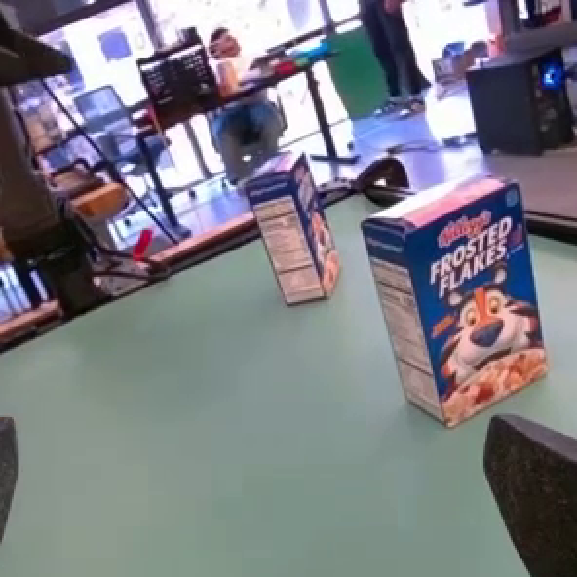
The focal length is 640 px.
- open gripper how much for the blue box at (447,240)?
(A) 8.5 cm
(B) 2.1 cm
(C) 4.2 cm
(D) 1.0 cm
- A
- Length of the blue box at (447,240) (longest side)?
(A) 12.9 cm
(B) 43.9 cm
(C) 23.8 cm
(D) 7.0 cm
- A
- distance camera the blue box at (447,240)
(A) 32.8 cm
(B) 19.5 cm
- A
